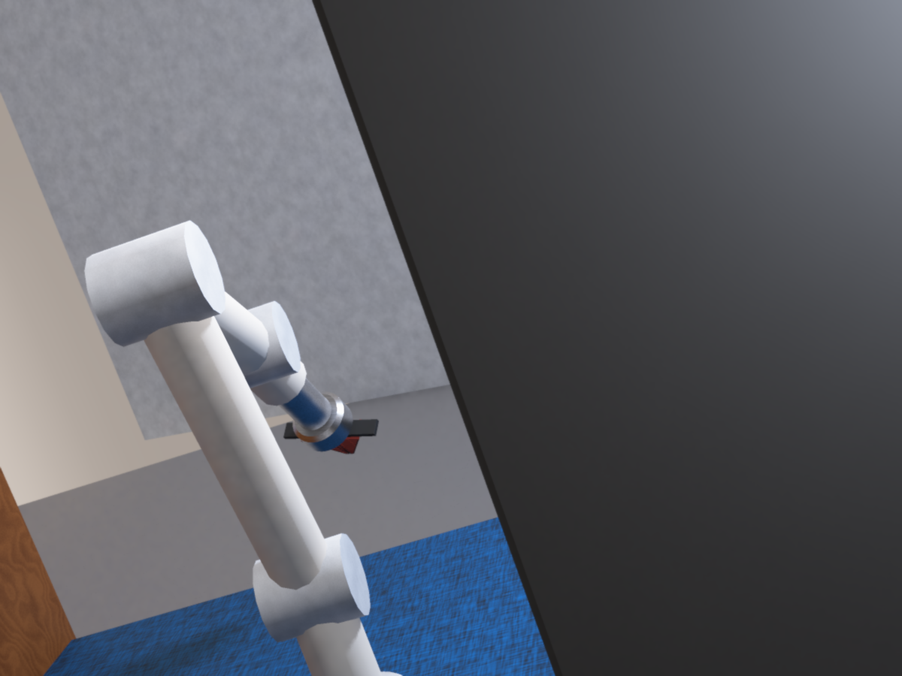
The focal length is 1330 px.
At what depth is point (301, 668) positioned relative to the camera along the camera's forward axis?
4.625 feet

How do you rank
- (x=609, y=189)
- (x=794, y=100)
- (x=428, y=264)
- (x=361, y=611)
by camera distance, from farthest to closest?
(x=361, y=611) > (x=428, y=264) > (x=609, y=189) > (x=794, y=100)

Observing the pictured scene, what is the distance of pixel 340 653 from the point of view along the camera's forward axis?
1.176 m

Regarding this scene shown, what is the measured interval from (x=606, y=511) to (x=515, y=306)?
0.108m

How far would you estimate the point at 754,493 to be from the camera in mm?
602

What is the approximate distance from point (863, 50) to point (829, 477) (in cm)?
18.6

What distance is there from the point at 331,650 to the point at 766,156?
75.1 centimetres

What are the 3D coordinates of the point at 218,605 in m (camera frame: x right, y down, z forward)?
(-0.294, 0.338, 1.685)

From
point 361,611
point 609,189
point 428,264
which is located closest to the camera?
point 609,189

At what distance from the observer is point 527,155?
58.6 centimetres

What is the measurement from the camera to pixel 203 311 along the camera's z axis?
40.07 inches

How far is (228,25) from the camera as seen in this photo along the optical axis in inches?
210.29

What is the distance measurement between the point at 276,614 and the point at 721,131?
28.88 inches

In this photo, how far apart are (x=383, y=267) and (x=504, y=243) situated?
189.35 inches

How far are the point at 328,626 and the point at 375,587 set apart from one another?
39.1 cm

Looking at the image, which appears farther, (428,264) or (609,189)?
(428,264)

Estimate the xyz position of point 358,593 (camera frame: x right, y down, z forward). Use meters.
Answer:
(-0.082, 0.225, 1.176)

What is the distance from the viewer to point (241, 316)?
120.3 centimetres

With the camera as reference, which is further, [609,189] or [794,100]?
[609,189]

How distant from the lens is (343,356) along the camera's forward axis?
5662 mm

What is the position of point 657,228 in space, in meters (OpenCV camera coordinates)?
(0.089, -0.047, 0.578)

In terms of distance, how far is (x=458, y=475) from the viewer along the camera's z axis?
168.23 inches

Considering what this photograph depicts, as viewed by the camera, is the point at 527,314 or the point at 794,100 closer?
the point at 794,100
